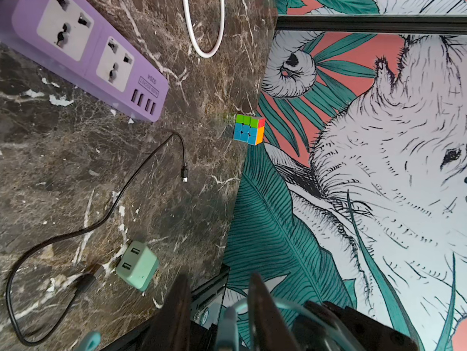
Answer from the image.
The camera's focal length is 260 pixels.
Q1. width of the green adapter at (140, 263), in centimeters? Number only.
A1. 4.7

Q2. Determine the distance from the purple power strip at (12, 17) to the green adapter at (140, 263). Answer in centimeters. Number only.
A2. 26.6

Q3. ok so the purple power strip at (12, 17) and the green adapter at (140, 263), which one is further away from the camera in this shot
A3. green adapter

